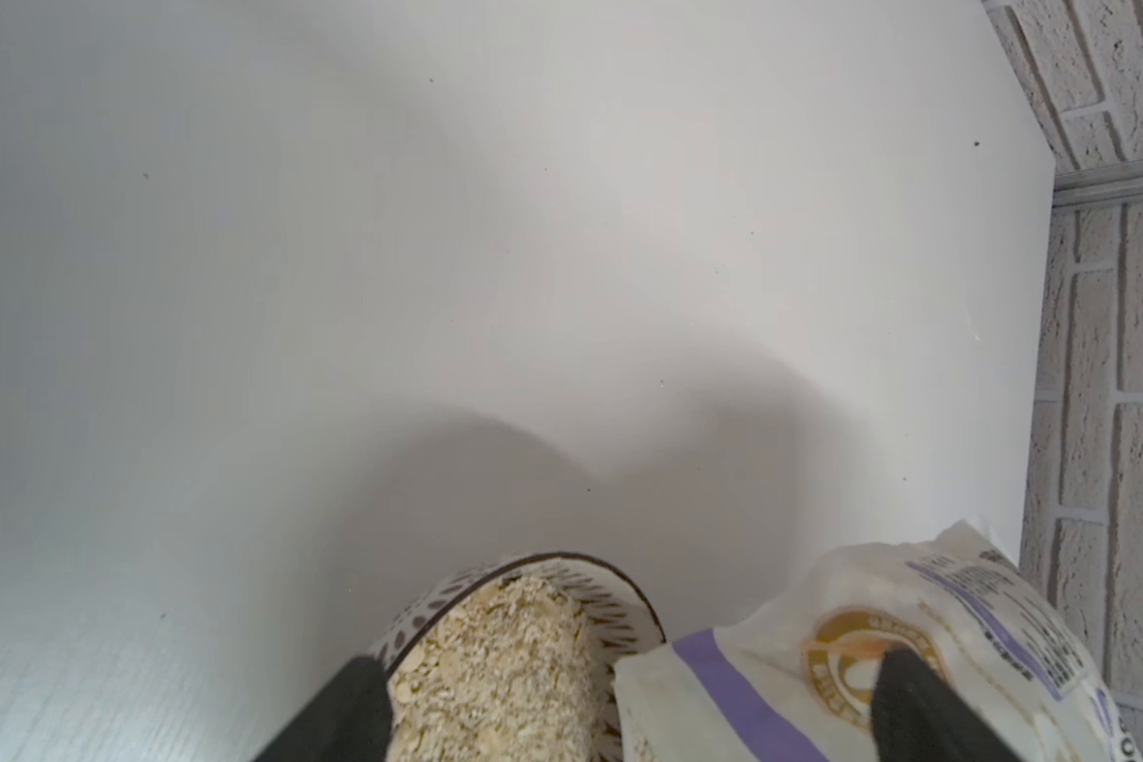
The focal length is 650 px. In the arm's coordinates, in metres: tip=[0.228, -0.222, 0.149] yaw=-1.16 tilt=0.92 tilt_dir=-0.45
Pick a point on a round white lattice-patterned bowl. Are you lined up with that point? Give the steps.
Round white lattice-patterned bowl: at (624, 623)
Spot straight below the gripper: (317, 513)
Error right in the picture ≈ 0.081 m
Error up in the picture ≈ -0.040 m
Picture right, in the arm's axes = (cos(yaw), sin(yaw)) = (cos(-1.16), sin(-1.16)) = (0.399, -0.917)
Picture up, in the arm's axes = (-sin(yaw), cos(yaw)) = (0.917, 0.399)
Move = error right * picture right + error up * picture up = 0.081 * (0.399, -0.917) + (-0.040) * (0.917, 0.399) = (-0.004, -0.090) m
New position = tip + move = (0.228, -0.222) + (-0.004, -0.090) = (0.224, -0.312) m
Length of the move = sqrt((-0.004)^2 + (-0.090)^2) = 0.090 m
Lined up (within 0.02 m)? 0.090 >= 0.02, so no
